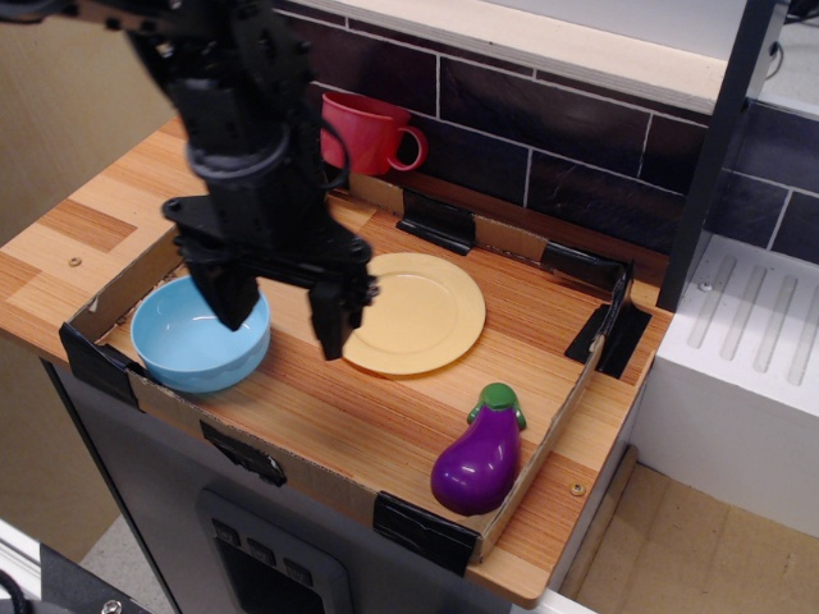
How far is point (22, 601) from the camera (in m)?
0.260
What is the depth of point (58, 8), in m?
0.178
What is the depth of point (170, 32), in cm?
23.5
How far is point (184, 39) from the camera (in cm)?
24.9
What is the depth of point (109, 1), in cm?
19.8
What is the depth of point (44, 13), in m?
0.180
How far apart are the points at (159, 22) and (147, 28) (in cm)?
2.3
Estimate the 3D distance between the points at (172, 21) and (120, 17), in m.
0.014
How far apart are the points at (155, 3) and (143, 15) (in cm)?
1.1
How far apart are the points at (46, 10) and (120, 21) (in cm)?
4.4
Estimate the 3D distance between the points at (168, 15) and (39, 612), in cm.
19.5
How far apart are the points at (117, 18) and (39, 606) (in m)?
0.190
